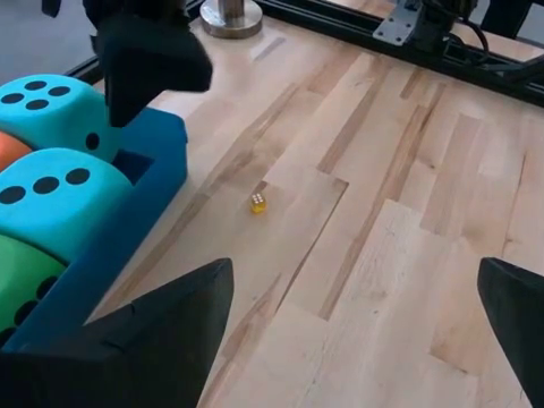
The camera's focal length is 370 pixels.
Which direction, right or left, do you sweep the tiny yellow die near (257, 198) to get it closer to the gripper, as the camera sees it?
=> right
Suppose a grasp at the current spot misses the tiny yellow die near (257, 198). Seen from the camera, which side of the empty grasp is the tiny yellow die near (257, 198) on, right or left?
=> left
